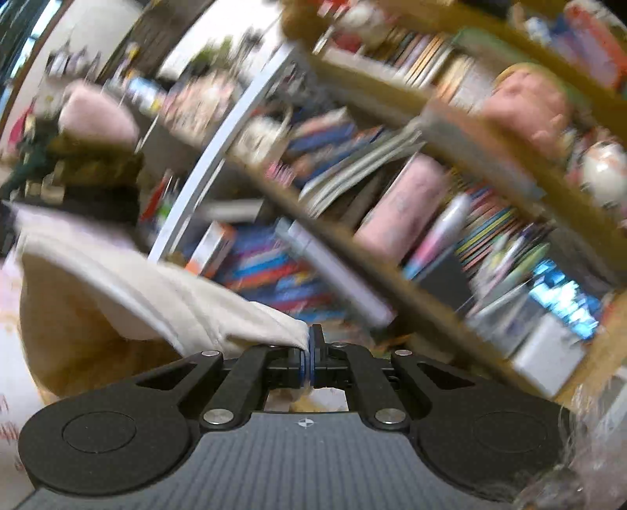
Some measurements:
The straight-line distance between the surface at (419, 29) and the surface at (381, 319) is 63cm.
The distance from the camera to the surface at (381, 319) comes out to 39cm.
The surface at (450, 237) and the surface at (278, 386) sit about 41cm from each other.
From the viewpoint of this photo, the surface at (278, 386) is 9cm away.
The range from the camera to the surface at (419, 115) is 44cm.
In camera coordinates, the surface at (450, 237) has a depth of 42cm.
